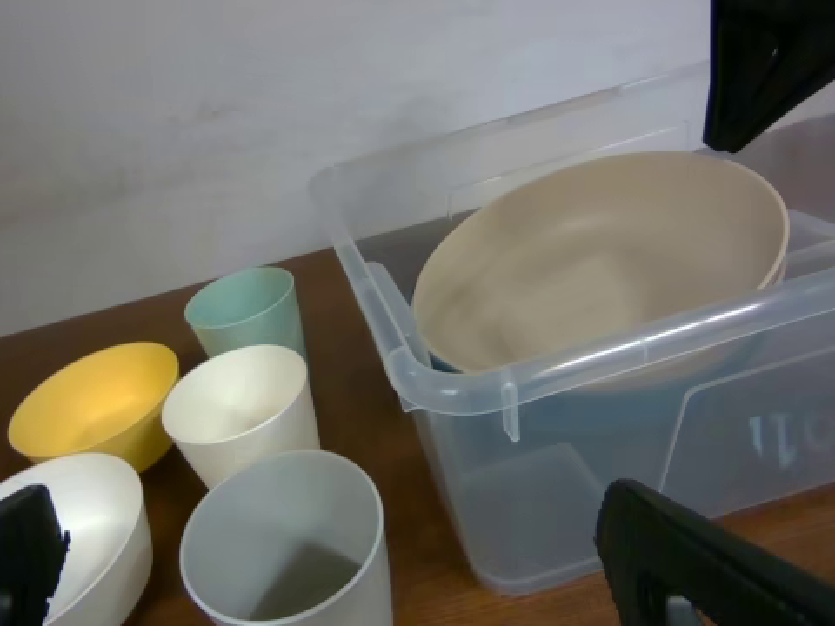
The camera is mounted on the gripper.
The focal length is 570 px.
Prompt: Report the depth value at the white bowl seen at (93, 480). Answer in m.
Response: 0.327 metres from the camera.

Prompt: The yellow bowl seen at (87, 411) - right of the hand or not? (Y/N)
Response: N

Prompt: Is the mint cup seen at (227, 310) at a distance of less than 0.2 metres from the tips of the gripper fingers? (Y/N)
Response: N

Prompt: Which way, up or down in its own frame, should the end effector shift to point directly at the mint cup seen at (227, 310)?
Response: The gripper should go down.

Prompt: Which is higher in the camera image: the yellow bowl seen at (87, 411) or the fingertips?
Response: In the camera image, the yellow bowl seen at (87, 411) appears higher than the fingertips.

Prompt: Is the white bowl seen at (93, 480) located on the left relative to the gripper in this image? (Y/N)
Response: Y

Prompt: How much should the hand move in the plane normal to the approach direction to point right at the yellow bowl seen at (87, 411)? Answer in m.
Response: You'd move 0.190 metres left and 0.183 metres down.

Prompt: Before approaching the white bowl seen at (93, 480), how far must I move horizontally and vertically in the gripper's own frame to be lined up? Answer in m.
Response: Move 0.141 metres left and 0.158 metres down.

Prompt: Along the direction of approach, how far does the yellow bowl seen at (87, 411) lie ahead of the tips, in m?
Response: Roughly 0.282 metres.

